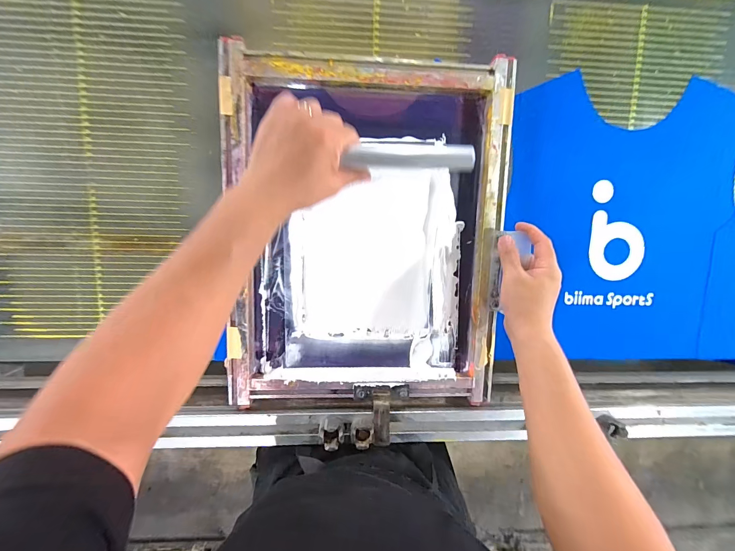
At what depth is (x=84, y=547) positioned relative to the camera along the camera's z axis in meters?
0.174

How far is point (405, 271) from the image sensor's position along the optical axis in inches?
19.39

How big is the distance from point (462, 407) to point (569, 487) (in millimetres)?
208

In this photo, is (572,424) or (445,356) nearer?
(572,424)

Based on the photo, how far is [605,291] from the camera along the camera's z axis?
514 millimetres

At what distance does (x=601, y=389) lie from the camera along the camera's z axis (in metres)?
0.551

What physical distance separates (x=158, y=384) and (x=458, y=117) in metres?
0.482

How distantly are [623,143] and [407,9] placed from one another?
1.251 ft

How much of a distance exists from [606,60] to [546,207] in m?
0.225

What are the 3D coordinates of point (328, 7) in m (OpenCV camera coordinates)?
(-0.055, -0.375, 0.445)

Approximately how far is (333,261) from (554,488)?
37.3 centimetres

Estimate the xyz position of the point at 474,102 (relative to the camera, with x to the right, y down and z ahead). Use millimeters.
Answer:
(155, -250, 461)

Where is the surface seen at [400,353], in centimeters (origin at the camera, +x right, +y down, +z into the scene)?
(5.2, 12.4, 50.5)

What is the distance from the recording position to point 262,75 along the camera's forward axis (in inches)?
16.65

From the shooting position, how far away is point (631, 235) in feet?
1.637

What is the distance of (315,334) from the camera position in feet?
1.610

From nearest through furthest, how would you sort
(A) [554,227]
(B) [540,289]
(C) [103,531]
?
1. (C) [103,531]
2. (B) [540,289]
3. (A) [554,227]

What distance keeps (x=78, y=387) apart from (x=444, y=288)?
16.42 inches

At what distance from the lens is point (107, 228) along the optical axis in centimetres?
46.8

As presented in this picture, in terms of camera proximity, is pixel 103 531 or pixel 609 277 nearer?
pixel 103 531

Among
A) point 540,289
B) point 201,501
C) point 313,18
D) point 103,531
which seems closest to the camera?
point 103,531

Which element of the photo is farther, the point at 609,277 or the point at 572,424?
the point at 609,277

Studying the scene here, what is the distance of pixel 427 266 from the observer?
19.28 inches
